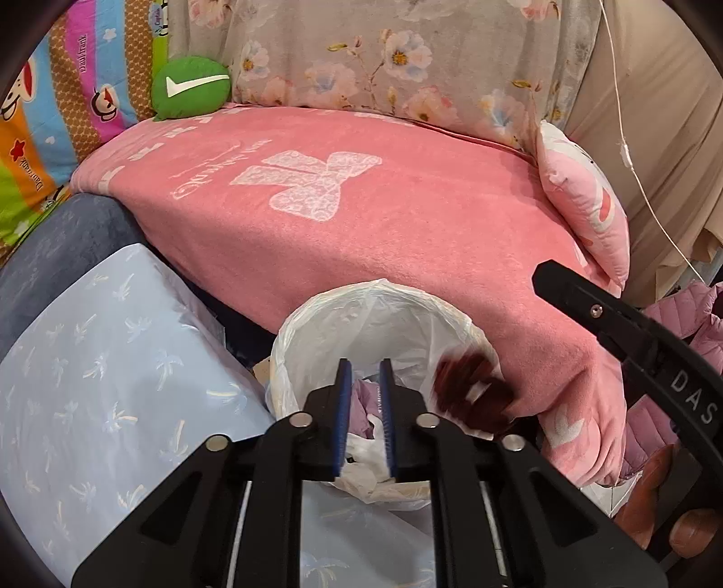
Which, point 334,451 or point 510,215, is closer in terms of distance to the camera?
point 334,451

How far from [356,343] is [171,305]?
0.882ft

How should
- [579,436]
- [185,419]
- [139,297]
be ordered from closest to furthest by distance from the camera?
[185,419], [139,297], [579,436]

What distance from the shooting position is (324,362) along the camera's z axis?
39.7 cm

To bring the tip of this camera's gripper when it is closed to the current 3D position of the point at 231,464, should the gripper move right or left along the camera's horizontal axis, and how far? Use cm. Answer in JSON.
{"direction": "left", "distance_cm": 3.7}

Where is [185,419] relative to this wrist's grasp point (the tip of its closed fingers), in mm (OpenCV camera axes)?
(-182, 88, 83)

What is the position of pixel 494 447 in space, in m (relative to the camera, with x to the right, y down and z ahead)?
(0.036, 0.043, 0.065)

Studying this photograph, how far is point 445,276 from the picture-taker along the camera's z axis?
1.122 feet

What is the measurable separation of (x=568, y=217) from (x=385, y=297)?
1.632ft

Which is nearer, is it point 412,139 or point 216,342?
point 216,342

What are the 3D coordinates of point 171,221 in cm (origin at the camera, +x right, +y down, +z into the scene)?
(-37.3, -14.2, 41.9)

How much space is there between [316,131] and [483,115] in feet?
1.652

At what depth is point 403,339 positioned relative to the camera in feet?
1.308

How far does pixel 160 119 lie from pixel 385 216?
1.094 meters

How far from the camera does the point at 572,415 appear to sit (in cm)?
33.5

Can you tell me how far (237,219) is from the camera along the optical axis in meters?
0.370

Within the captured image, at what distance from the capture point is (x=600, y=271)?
1.798ft

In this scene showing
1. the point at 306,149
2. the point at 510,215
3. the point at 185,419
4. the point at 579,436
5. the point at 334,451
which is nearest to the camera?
the point at 334,451

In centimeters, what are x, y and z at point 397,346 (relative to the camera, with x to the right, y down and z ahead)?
(4.5, 7.5, 41.3)

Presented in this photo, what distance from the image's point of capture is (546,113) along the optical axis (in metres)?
0.563

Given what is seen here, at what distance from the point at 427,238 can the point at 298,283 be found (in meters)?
0.198

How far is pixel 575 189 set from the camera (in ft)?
1.373

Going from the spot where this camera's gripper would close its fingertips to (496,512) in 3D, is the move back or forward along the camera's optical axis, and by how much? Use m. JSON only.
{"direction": "back", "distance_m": 0.080}

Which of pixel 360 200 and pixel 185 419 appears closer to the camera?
pixel 185 419

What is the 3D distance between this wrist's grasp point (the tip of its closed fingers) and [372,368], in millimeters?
344

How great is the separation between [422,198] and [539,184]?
417mm

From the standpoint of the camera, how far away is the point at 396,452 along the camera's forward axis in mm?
66
